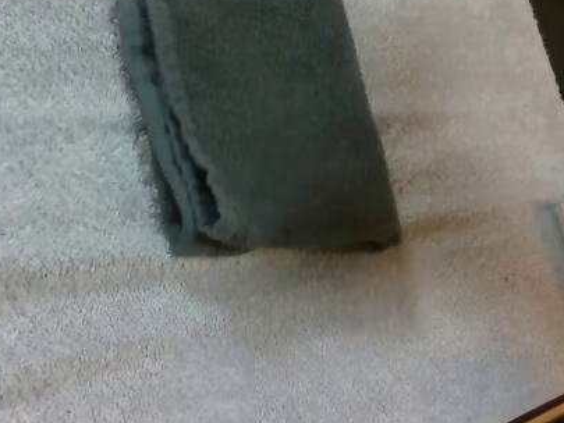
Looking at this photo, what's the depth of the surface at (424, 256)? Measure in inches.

roughly 19.1 in

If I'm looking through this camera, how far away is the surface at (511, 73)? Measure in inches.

roughly 23.5 in

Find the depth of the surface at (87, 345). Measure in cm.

roughly 32.3 cm

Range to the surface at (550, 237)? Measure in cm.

roughly 59.1 cm

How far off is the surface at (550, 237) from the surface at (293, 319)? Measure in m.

roughly 0.263 m

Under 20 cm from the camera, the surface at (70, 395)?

no

